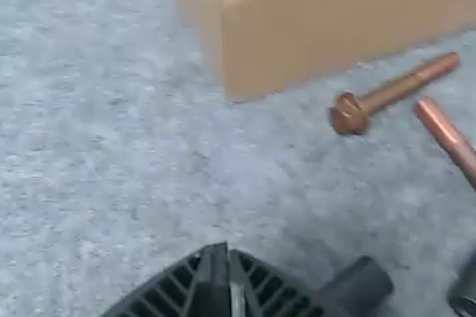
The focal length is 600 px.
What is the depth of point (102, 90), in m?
0.293
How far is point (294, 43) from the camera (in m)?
0.267
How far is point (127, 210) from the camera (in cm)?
25.8
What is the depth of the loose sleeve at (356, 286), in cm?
21.2
